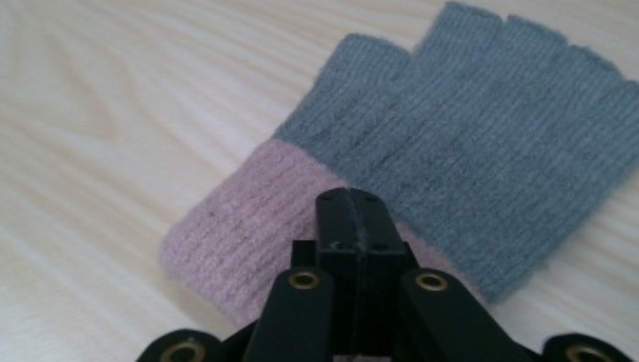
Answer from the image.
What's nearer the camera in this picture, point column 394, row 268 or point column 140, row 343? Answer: point column 394, row 268
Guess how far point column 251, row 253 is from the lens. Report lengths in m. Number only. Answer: 0.096
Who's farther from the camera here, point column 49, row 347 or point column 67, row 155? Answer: point column 67, row 155
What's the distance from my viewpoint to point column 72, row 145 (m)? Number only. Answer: 0.141
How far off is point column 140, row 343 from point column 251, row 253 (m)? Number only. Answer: 0.050
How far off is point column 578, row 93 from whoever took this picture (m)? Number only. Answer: 0.142
